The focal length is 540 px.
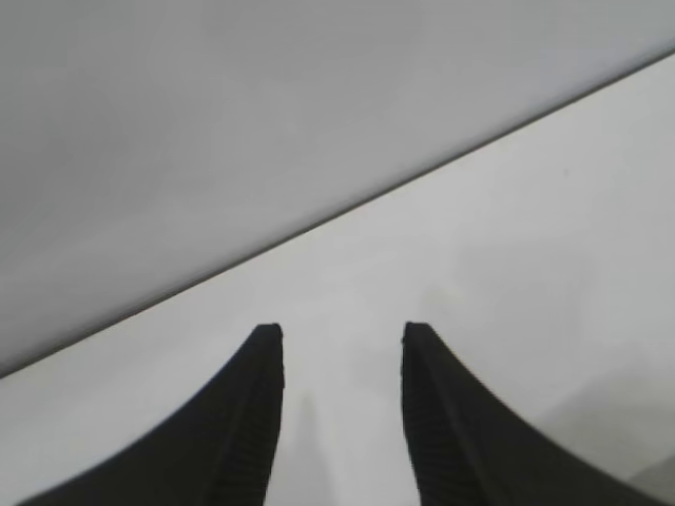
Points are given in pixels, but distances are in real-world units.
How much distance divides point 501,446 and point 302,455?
250mm

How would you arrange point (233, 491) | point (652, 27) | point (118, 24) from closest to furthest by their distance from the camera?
point (233, 491) < point (118, 24) < point (652, 27)

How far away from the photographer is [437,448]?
0.091m

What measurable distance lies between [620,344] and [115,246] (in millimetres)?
298

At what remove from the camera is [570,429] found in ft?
0.991

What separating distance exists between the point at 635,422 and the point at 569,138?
20.7cm

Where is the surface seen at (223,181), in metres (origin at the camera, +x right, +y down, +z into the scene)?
(-0.069, -0.032, 0.310)

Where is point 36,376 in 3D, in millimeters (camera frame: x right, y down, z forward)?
(-178, 80, 318)

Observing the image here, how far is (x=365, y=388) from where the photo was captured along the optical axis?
1.054ft

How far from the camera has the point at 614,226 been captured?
36.8 cm

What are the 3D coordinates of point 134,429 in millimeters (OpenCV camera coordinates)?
(-117, 107, 307)

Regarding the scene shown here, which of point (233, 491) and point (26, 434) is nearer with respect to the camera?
point (233, 491)

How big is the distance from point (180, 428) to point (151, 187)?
0.227 m

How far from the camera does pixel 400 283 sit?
351 millimetres

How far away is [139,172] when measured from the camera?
273 mm

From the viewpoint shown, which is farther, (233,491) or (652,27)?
(652,27)

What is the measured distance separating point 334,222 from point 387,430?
0.465 ft

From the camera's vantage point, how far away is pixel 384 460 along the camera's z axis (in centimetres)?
30.4

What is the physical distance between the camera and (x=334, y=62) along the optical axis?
27.8 cm

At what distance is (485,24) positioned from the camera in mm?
314

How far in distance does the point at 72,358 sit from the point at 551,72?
0.370 metres

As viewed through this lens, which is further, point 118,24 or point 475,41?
point 475,41

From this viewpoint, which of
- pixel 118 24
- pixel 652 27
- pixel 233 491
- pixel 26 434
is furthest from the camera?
pixel 652 27
